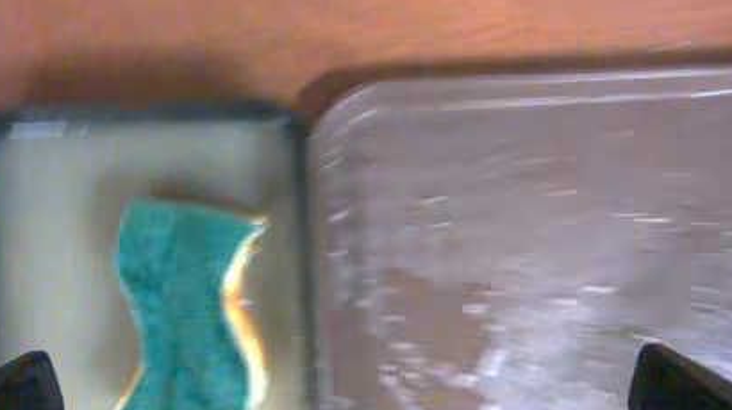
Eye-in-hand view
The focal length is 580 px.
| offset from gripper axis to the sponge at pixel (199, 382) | 0.076 m left / 0.152 m down. |
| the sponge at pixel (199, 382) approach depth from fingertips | 0.147 m. |
